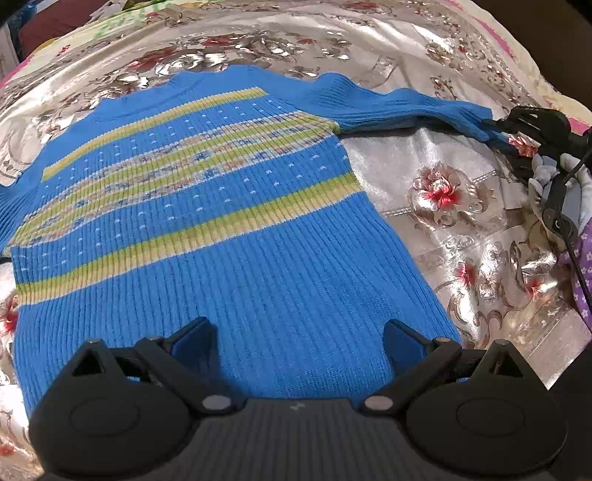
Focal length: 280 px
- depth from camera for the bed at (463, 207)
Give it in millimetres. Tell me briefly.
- From where the picture was taken, the bed at (463, 207) is about 225 mm away.
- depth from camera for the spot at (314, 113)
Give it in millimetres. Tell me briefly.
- From where the picture was taken, the spot at (314, 113) is about 252 mm away.
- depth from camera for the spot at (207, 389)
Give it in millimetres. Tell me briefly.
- From where the picture was taken, the spot at (207, 389) is about 65 mm away.
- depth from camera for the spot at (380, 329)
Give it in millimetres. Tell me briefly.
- From where the picture was taken, the spot at (380, 329) is about 162 mm away.
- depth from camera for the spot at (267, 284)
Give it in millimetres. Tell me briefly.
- From where the picture was taken, the spot at (267, 284) is about 176 mm away.
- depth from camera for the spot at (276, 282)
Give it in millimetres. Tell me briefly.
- From where the picture was taken, the spot at (276, 282) is about 177 mm away.
